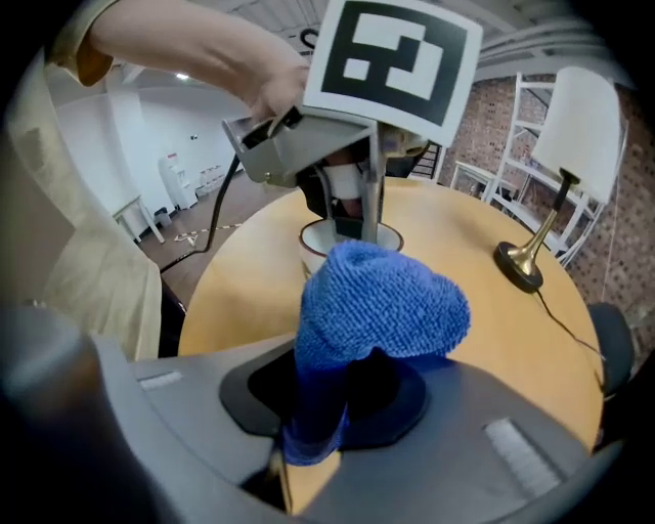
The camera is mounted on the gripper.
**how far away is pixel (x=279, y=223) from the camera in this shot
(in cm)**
31.9 centimetres

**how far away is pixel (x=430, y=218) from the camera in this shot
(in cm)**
34.5 centimetres

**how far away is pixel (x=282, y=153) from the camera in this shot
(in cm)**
7.4 centimetres

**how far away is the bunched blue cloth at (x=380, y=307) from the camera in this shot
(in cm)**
6.4 centimetres

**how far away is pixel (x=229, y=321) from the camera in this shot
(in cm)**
16.0 centimetres

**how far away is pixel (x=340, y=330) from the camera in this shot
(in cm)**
6.6 centimetres

